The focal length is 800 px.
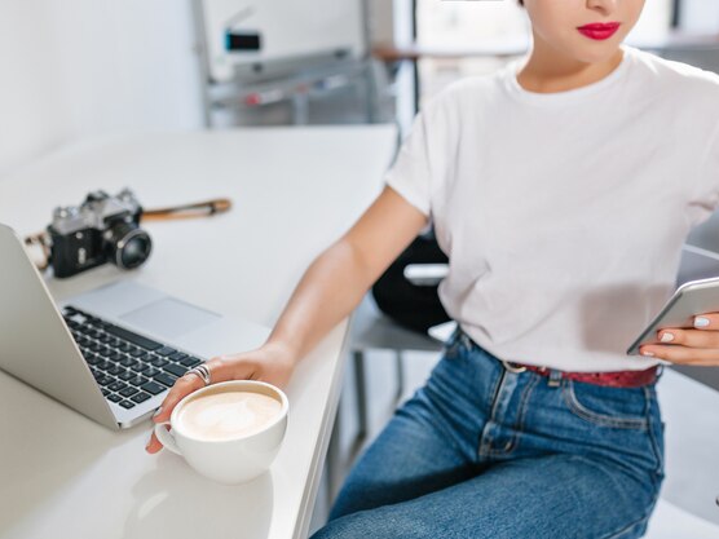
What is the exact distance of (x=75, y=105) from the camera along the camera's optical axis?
1819mm

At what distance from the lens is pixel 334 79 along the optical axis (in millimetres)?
3268

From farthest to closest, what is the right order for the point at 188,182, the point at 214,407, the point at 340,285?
the point at 188,182
the point at 340,285
the point at 214,407

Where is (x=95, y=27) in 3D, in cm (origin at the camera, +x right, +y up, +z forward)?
(-63, 57, 189)

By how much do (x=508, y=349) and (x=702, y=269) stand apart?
11.5 inches

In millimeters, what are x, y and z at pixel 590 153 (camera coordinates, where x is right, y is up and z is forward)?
(264, 133, 913)

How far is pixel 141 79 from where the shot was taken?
224 cm

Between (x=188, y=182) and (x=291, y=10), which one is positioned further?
(x=291, y=10)

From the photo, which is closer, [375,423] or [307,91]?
[375,423]

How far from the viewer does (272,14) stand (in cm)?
293

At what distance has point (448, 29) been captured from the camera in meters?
4.39

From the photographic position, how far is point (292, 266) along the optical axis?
1.04m

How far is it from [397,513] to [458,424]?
0.24m

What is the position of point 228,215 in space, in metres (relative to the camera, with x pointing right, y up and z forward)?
(-0.21, 0.09, 1.26)

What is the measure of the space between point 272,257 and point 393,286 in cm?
40

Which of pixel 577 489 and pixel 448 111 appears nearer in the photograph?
pixel 577 489

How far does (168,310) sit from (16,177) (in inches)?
30.5

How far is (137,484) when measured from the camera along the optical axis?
61 cm

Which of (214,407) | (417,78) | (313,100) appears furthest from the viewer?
(417,78)

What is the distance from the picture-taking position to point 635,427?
2.95ft

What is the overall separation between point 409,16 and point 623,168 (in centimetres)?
384

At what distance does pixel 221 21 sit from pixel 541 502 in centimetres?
228

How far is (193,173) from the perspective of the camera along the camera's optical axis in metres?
1.52
